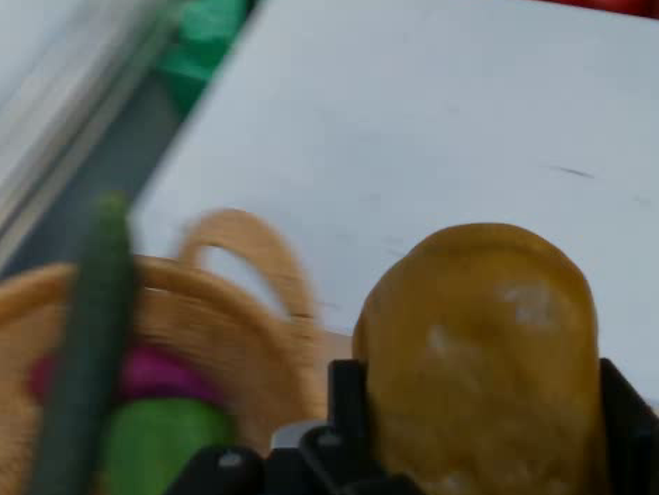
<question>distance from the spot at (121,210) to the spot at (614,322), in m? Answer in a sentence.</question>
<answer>The real-world distance between the spot at (121,210) and the spot at (614,322) is approximately 0.308 metres.</answer>
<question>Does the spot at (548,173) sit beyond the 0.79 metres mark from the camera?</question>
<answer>No.</answer>
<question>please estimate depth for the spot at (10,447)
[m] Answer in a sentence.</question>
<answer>The spot at (10,447) lies at roughly 0.500 metres from the camera.</answer>
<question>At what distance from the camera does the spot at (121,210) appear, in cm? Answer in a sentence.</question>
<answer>The depth of the spot at (121,210) is 49.6 centimetres.</answer>
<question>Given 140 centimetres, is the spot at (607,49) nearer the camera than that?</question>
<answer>Yes.</answer>
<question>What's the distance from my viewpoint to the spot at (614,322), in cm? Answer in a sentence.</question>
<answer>In camera coordinates, the spot at (614,322) has a depth of 53.2 centimetres.</answer>
